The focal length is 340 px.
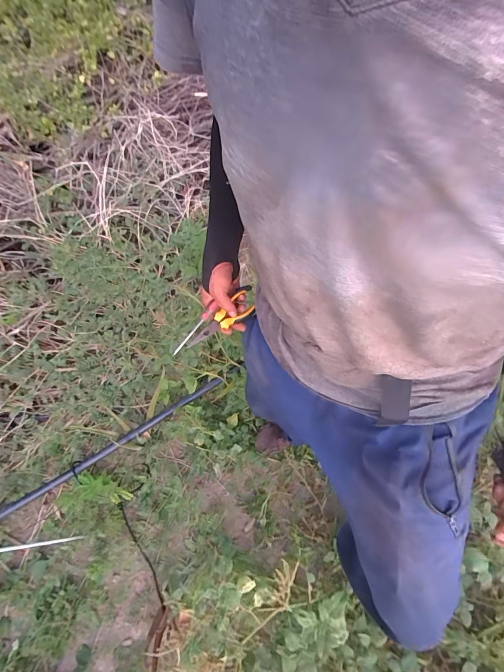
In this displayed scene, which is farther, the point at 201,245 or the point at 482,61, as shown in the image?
the point at 201,245

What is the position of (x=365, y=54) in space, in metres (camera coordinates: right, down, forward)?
(0.048, -0.120, 0.143)

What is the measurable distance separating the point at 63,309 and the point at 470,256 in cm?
146.4

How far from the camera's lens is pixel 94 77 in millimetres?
1784

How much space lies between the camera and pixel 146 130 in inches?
62.63

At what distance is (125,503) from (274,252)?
1.14 metres

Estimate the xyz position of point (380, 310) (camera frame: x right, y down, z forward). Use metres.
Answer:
(0.107, -0.021, 0.286)

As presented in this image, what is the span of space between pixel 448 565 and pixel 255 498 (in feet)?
2.61

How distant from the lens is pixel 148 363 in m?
1.35

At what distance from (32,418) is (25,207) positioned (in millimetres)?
953

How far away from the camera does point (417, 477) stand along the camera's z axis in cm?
42.7

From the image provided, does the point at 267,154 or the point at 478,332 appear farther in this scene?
the point at 478,332

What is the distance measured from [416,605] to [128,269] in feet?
4.88

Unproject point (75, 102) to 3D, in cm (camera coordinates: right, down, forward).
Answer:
(-90.2, -119.5, 168.6)

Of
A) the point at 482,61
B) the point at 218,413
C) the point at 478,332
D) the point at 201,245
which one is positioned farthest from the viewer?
the point at 201,245

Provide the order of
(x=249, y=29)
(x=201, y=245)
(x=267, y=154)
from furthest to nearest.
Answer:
(x=201, y=245)
(x=267, y=154)
(x=249, y=29)

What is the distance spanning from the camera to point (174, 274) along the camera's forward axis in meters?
1.53

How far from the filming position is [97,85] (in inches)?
69.87

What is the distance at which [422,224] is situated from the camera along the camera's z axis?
0.637ft

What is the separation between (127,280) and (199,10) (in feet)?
4.57

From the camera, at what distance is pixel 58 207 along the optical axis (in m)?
1.55

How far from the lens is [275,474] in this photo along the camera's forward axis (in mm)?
1246

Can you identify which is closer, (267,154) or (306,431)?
(267,154)
